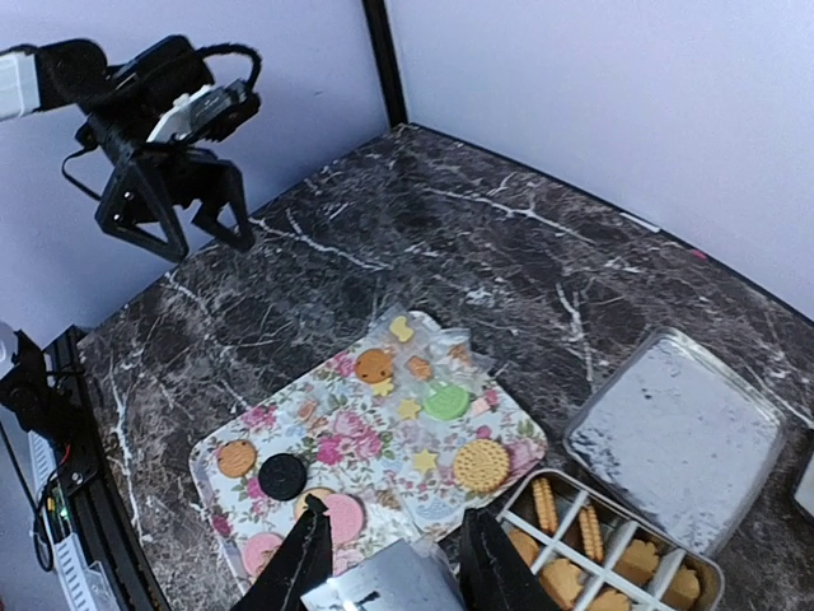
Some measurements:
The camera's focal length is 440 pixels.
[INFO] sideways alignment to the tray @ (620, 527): 16.5 cm to the right
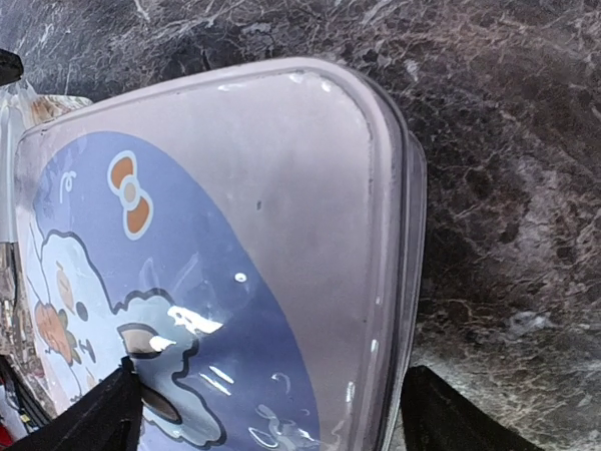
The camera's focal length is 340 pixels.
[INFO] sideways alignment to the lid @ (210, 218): 1.3 cm to the left
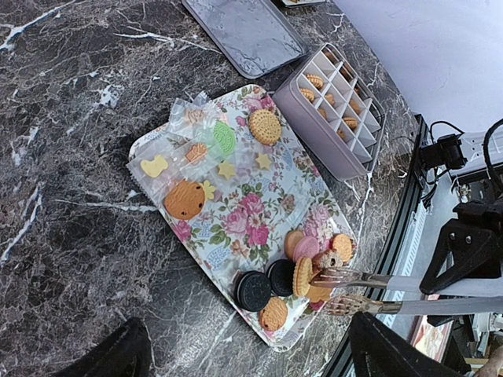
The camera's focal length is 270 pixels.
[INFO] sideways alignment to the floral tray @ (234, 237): 1.5 cm to the left
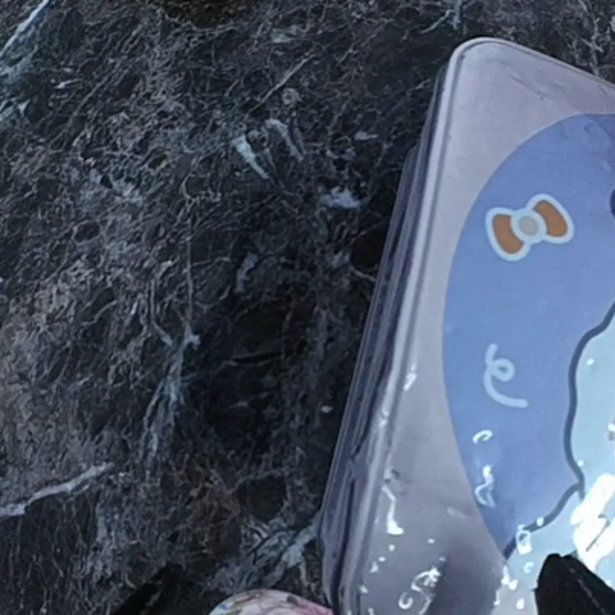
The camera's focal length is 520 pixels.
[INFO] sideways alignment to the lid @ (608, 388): 5.9 cm to the right
